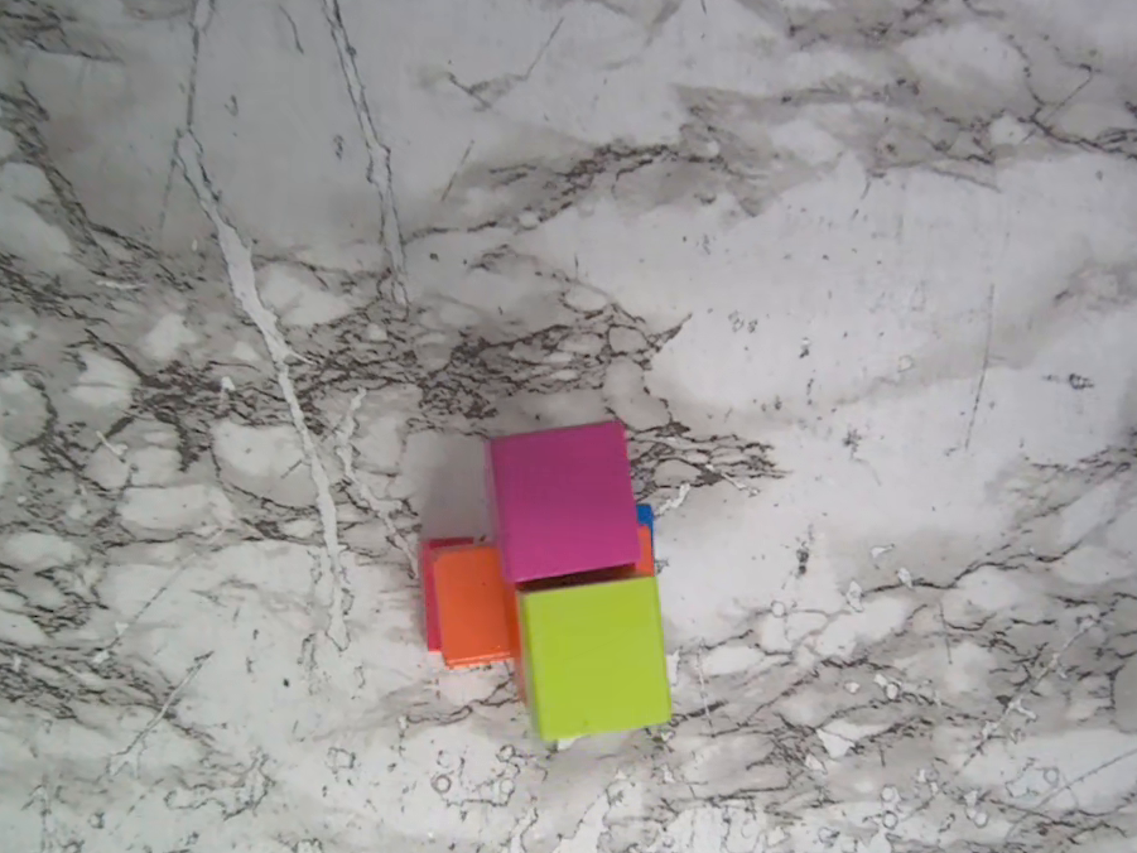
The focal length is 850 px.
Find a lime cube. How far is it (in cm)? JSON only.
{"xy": [596, 658], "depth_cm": 18.0}
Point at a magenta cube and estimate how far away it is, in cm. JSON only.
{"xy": [560, 504], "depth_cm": 18.0}
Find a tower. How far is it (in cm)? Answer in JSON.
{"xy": [560, 579], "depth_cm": 18.6}
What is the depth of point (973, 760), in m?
0.29
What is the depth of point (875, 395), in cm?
28.6
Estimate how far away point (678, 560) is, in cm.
27.8
